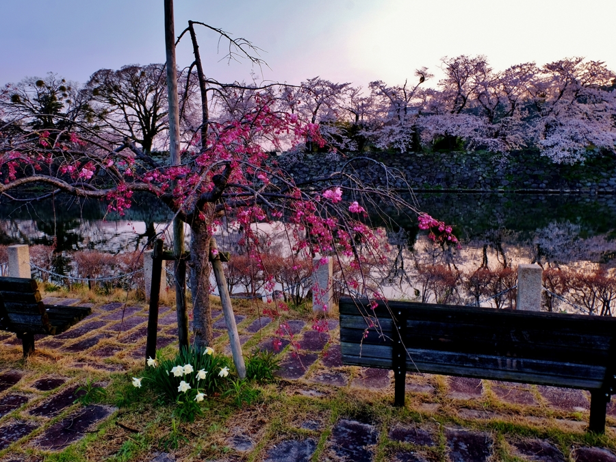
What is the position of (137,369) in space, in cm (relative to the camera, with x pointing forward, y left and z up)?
(356, 142, -115)

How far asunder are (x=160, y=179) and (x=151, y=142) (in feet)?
97.8

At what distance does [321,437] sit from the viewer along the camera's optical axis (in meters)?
2.58

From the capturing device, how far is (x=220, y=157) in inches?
129

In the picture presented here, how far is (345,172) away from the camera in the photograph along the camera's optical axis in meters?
3.07

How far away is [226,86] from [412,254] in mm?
8192

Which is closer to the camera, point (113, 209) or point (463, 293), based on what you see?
point (113, 209)

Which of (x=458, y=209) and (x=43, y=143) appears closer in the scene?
(x=43, y=143)

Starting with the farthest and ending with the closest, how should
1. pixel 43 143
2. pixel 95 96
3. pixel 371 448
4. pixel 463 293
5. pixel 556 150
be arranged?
pixel 95 96
pixel 556 150
pixel 463 293
pixel 43 143
pixel 371 448

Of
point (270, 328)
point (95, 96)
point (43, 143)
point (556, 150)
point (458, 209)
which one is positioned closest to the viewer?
point (43, 143)

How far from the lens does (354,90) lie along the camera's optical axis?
28.5 metres

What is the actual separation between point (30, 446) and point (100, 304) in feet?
11.5

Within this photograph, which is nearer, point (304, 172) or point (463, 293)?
point (463, 293)

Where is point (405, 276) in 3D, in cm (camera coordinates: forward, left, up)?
(866, -194, -91)

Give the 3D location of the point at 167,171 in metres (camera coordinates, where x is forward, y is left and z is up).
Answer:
(3.10, 1.02, 0.43)

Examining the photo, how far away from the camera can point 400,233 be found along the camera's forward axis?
529 inches

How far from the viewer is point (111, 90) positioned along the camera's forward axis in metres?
29.4

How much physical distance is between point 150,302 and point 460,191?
2472 centimetres

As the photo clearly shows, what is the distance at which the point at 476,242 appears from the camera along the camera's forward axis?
1192 centimetres

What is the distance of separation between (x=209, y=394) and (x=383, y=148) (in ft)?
90.5

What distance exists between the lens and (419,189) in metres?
26.4

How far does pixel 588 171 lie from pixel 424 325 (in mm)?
26824

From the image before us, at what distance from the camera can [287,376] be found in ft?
11.4
